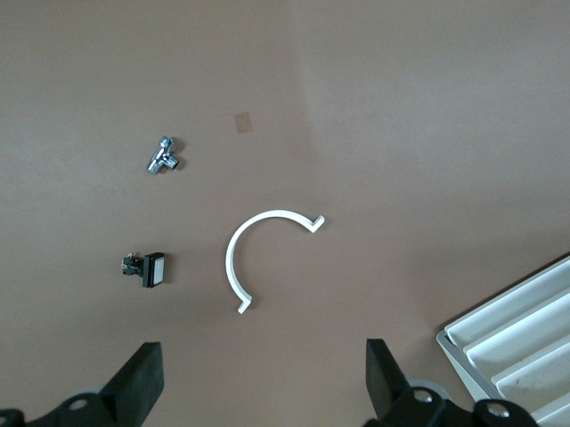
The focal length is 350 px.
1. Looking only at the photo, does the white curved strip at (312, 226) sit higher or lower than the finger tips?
Higher.
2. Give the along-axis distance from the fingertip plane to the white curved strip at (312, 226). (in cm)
36.5 cm.
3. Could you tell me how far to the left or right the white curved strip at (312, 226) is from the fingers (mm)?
47 mm right.
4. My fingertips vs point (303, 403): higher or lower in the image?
Higher.
